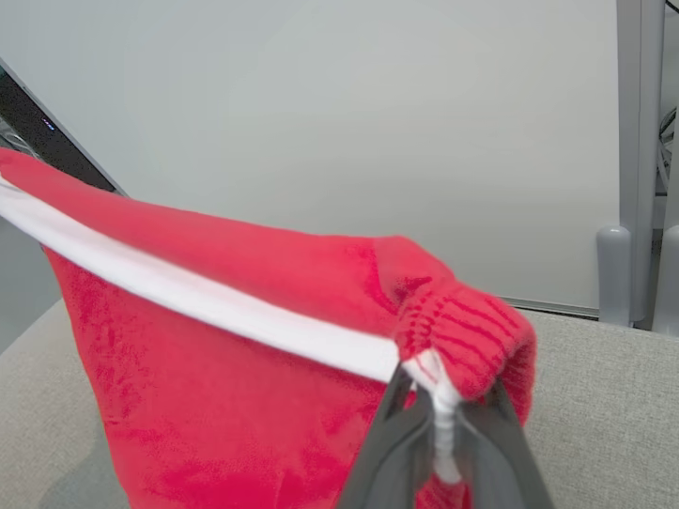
Q: Say how far the surface at column 419, row 38 is from the surface at column 632, row 339. I need it in centimetres.
A: roughly 34.9 centimetres
Q: How much distance separates the camera from the surface at column 419, row 38 (centimetres)?
A: roughly 46.8 centimetres
Q: How far is the surface at column 418, row 43 from me, looking through this camera (centimetres)?
A: roughly 47.2 centimetres
Q: More than 26 centimetres between the camera and the surface at column 90, row 230? True or false?
A: false
Q: Looking at this photo, what's the depth of the surface at column 384, row 21 (centimetres)?
A: roughly 47.8 centimetres
Q: What's the camera's distance to the surface at column 350, row 145 (centimetres)?
A: roughly 62.0 centimetres
